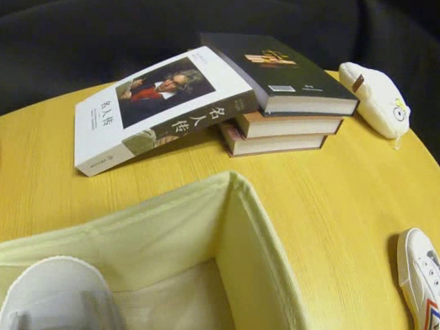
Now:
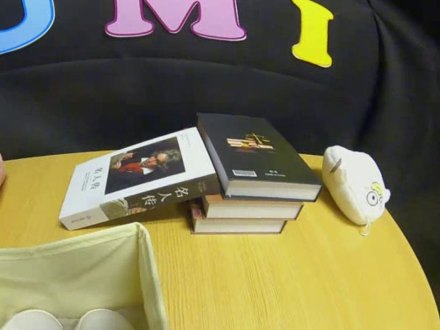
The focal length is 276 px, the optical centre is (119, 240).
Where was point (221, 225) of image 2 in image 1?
[261, 144]
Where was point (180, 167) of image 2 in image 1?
[207, 87]
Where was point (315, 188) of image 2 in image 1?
[352, 102]
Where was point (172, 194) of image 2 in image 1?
[206, 117]
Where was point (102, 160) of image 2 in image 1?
[105, 93]
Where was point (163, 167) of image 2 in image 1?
[185, 88]
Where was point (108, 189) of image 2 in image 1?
[126, 122]
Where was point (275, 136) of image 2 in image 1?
[291, 52]
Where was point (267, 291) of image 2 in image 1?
[327, 216]
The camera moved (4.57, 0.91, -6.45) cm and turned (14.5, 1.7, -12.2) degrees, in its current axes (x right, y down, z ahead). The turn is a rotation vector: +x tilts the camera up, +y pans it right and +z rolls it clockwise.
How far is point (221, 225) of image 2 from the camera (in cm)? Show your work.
Match in image 1: (261, 144)
Lens distortion: too large to triangulate
Estimated depth ~ 42.8 cm
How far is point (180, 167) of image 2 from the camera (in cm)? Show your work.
Match in image 1: (207, 87)
Lens distortion: too large to triangulate
Estimated depth ~ 39.6 cm
